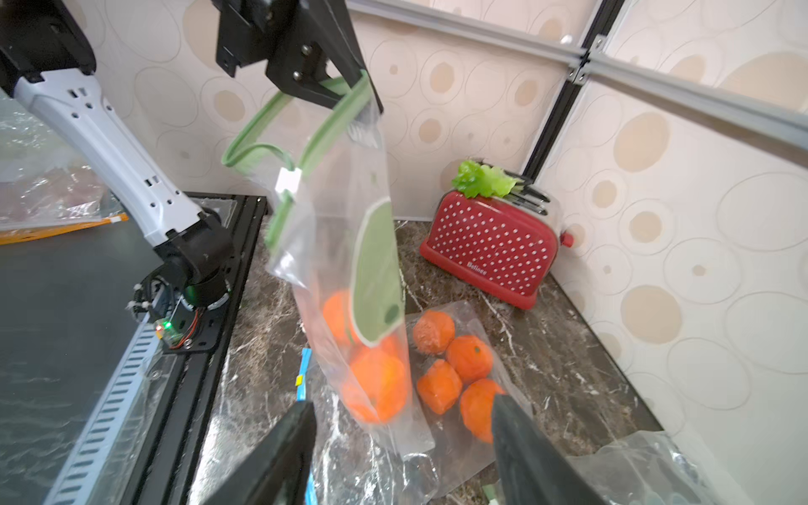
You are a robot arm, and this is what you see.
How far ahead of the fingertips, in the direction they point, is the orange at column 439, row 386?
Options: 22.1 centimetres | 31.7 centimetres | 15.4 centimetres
22.1 centimetres
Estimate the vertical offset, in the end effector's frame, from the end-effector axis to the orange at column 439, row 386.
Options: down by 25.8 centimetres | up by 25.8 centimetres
down by 25.8 centimetres
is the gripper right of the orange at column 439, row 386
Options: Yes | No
No
